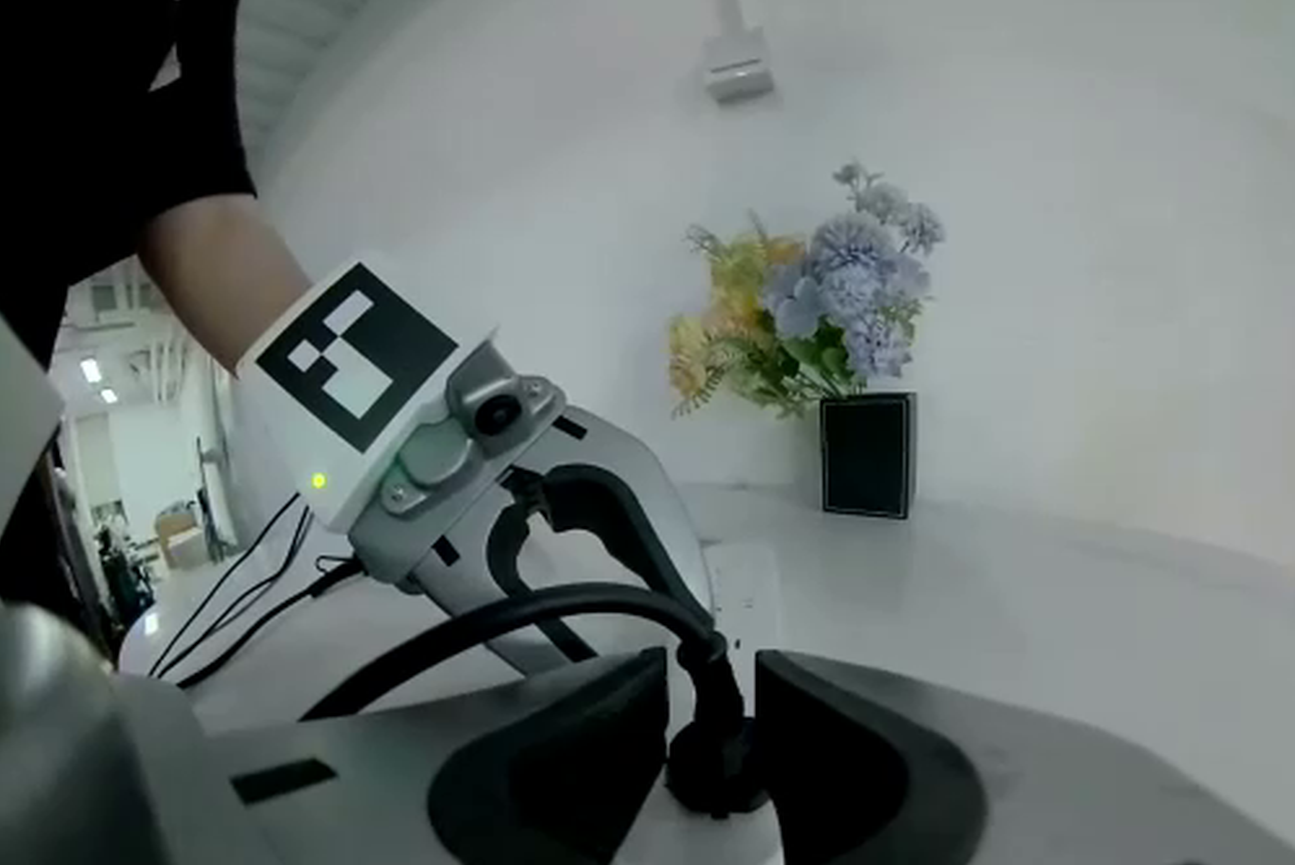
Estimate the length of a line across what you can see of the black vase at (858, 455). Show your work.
True size ~ 9.2 cm
Edges: (821, 455), (914, 455)
Apparent size = 914 - 821 = 93 px
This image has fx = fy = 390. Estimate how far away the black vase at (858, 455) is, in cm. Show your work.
Distance = focal length * true size / apparent size = 390 * 9.2 / 93 = 38.6 cm
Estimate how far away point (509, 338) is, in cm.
63.2
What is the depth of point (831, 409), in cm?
37.8
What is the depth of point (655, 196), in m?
0.502
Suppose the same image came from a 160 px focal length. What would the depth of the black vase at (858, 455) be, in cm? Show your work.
Distance = focal length * true size / apparent size = 160 * 9.2 / 93 = 15.8 cm
